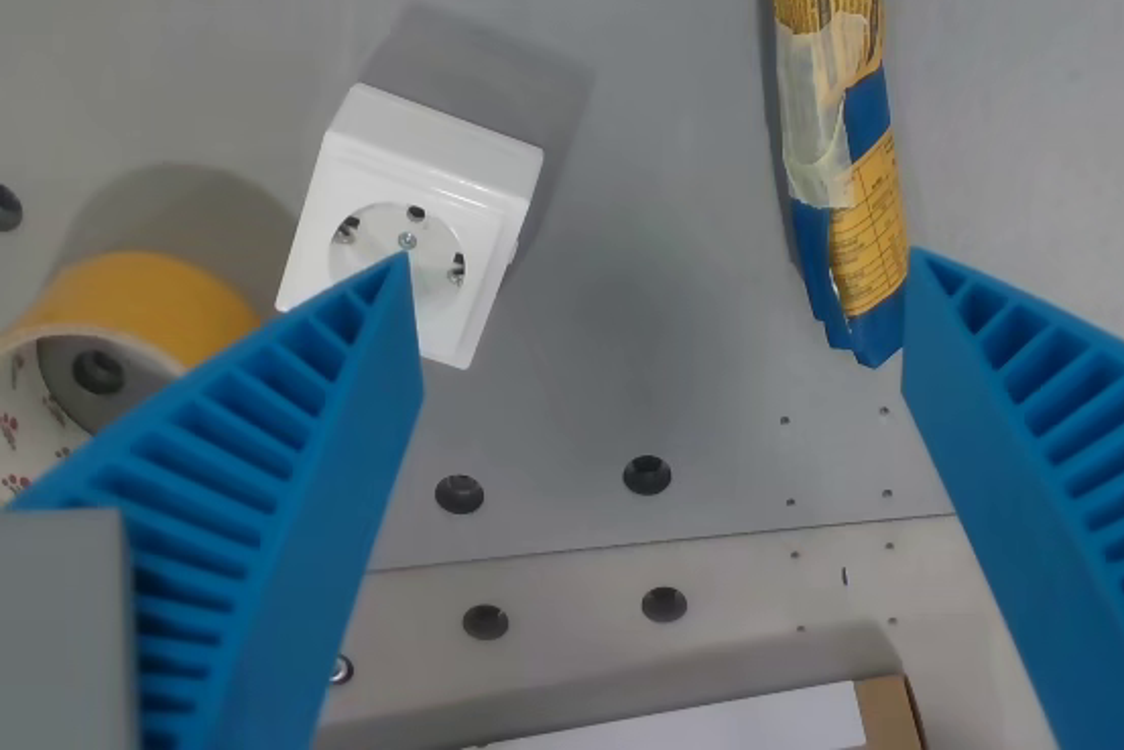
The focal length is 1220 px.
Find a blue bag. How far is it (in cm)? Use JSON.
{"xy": [838, 110], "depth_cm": 36.3}
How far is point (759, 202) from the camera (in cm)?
41.0
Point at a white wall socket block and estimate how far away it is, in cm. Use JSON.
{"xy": [413, 222], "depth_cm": 37.3}
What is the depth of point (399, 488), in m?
0.46
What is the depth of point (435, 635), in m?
0.49
